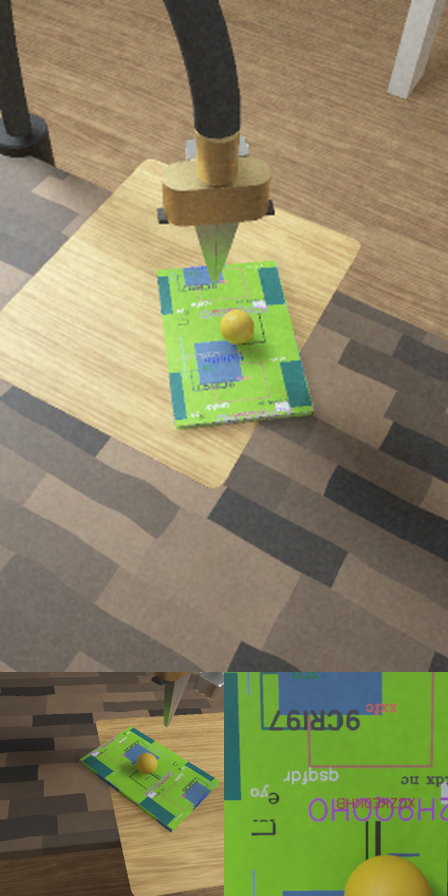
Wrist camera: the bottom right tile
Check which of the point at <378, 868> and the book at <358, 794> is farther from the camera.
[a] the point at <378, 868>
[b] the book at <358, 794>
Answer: b
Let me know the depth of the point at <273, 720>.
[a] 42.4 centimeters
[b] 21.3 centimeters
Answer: b
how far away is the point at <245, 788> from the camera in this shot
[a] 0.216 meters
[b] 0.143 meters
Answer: a
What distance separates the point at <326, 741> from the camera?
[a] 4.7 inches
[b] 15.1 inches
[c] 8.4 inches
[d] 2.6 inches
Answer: c
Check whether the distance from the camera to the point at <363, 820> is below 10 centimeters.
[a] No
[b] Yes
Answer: a
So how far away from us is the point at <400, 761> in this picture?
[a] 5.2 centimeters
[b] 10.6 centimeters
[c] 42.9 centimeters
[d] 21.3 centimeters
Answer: d
